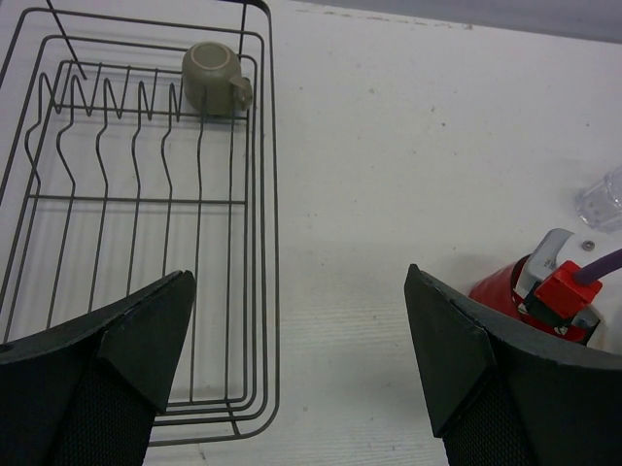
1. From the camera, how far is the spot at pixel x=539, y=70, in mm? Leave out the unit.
598
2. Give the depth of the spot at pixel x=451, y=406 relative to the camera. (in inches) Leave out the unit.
3.9
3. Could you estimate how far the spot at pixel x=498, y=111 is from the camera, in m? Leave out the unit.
0.545
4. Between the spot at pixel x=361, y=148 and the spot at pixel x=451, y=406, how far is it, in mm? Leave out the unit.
407
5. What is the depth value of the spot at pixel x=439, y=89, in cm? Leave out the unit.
54.0
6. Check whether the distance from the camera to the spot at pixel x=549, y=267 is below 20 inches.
yes
